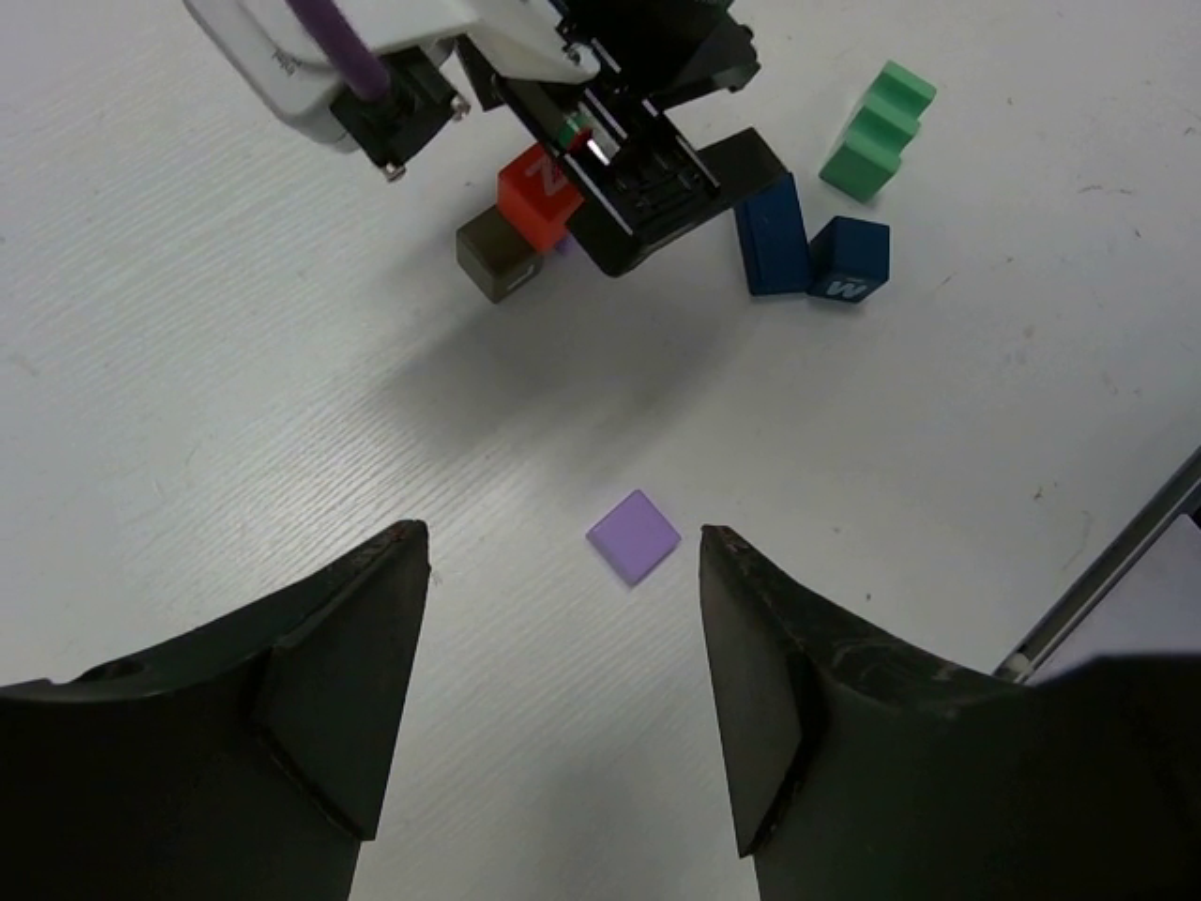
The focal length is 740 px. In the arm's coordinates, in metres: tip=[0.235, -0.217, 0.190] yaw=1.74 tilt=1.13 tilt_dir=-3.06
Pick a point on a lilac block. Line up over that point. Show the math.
Lilac block: at (635, 535)
Going straight down, the gripper lands at: (500, 590)
Error right in the picture: about 0.058 m
Error up in the picture: about 0.024 m
Picture right, in the arm's axes = (cos(yaw), sin(yaw)) = (cos(1.74), sin(1.74)) = (-0.168, 0.986)
Picture up, in the arm's axes = (-sin(yaw), cos(yaw)) = (-0.986, -0.168)
Move = error right * picture right + error up * picture up = 0.058 * (-0.168, 0.986) + 0.024 * (-0.986, -0.168) = (-0.033, 0.053) m
Goal = tip + move = (0.235, -0.217) + (-0.033, 0.053) = (0.202, -0.164) m
Length of the move = sqrt((-0.033)^2 + 0.053^2) = 0.062 m
Lined up to begin with (within 0.02 m)? 0.062 >= 0.02, so no
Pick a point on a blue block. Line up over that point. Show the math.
Blue block: at (849, 252)
Going straight down, the gripper lands at: (500, 590)
Error right in the picture: about 0.156 m
Error up in the picture: about 0.157 m
Picture right, in the arm's axes = (cos(yaw), sin(yaw)) = (cos(1.74), sin(1.74)) = (-0.168, 0.986)
Picture up, in the arm's axes = (-sin(yaw), cos(yaw)) = (-0.986, -0.168)
Move = error right * picture right + error up * picture up = 0.156 * (-0.168, 0.986) + 0.157 * (-0.986, -0.168) = (-0.181, 0.127) m
Goal = tip + move = (0.235, -0.217) + (-0.181, 0.127) = (0.054, -0.090) m
Length of the move = sqrt((-0.181)^2 + 0.127^2) = 0.221 m
Lined up to begin with (within 0.02 m)? 0.221 >= 0.02, so no
